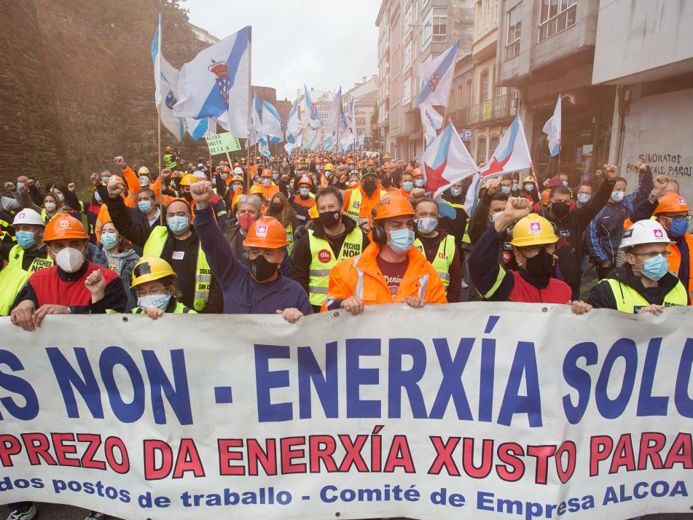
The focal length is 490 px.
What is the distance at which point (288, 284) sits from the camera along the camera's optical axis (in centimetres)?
322

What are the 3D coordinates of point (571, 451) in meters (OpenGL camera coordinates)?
(1.17, -1.00, -2.54)

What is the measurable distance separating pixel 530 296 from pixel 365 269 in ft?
3.76

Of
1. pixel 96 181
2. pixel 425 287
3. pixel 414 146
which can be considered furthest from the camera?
pixel 414 146

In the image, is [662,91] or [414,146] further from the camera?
[414,146]

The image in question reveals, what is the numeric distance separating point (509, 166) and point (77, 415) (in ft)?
19.5

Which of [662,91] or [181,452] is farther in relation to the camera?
[662,91]

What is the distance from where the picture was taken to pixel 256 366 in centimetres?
257

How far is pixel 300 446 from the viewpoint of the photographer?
259 cm

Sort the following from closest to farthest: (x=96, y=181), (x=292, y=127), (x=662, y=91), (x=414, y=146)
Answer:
(x=96, y=181) → (x=662, y=91) → (x=292, y=127) → (x=414, y=146)

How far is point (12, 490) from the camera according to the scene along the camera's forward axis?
2631 mm

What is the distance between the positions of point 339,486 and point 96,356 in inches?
58.6

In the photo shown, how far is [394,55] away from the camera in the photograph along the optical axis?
60.0 meters

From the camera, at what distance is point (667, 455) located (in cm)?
260

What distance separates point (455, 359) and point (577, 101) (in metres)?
19.1

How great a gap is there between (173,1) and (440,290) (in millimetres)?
46872

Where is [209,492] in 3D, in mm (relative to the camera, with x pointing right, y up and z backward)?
(-748, -1267, -2581)

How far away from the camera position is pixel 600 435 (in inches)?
101

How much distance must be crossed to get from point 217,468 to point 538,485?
1.70m

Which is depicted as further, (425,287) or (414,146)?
(414,146)

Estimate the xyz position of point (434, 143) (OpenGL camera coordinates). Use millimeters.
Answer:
(1340, 1775, -7607)

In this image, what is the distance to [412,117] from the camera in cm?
4776

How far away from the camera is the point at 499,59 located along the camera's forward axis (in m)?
22.9
